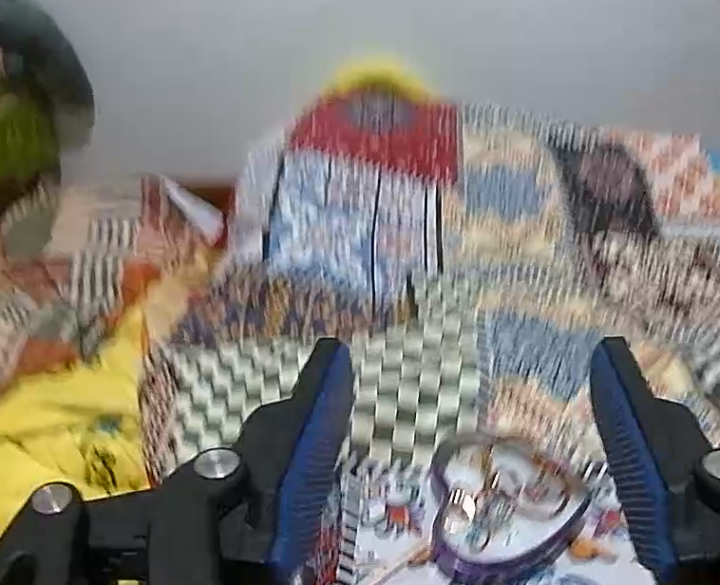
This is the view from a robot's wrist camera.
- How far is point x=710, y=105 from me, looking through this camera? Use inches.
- I'd say 56.7 inches.
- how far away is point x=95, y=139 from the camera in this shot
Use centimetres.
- 165.9 centimetres from the camera.
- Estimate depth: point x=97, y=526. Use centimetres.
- 7.7 centimetres.
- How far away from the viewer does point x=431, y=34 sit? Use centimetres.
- The depth is 141.9 centimetres.
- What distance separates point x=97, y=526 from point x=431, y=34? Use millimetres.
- 1533 millimetres
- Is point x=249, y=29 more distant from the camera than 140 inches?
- no
